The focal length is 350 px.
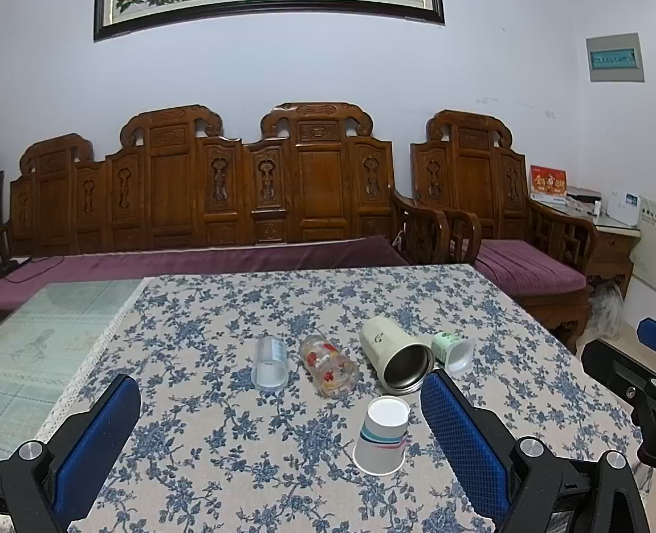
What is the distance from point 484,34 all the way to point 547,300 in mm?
1409

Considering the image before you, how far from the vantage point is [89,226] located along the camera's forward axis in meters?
1.466

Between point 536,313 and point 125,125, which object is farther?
point 125,125

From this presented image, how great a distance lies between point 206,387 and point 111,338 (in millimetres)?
275

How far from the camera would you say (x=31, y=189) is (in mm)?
1377

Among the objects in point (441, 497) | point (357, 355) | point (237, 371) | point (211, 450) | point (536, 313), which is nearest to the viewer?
point (441, 497)

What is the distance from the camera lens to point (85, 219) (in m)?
1.459

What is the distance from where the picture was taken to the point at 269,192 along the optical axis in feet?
5.143

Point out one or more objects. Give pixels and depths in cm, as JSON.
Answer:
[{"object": "small green cup", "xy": [453, 349], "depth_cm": 56.0}, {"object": "table", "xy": [54, 340], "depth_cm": 59.6}, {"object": "flowered tablecloth", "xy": [225, 488], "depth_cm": 34.5}, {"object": "cream steel-lined mug", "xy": [395, 362], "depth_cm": 54.0}, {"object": "carved wooden bench", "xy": [225, 208], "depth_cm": 155.1}, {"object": "white paper cup", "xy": [382, 435], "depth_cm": 36.0}]

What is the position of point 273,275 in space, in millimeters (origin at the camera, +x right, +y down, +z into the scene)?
(-149, 25, 953)

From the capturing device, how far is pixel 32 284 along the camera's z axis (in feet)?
3.582

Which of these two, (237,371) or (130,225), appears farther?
(130,225)

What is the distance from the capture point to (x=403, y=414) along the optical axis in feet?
1.228

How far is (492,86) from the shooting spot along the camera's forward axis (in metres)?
1.576

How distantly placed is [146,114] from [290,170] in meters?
0.766

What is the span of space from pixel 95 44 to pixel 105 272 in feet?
4.024

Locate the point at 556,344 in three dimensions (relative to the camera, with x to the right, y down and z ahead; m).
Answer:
(0.507, 0.161, 0.637)

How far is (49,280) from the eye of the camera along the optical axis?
1134mm
